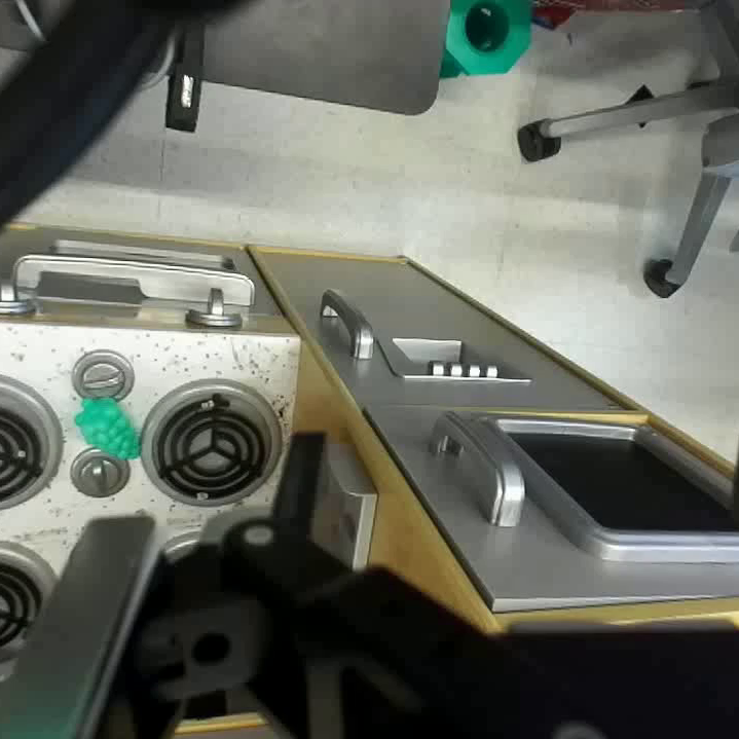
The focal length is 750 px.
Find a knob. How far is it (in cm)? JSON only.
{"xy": [101, 471], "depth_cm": 69.9}
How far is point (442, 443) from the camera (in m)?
0.505
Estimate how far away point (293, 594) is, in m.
0.096
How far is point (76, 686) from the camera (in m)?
0.084
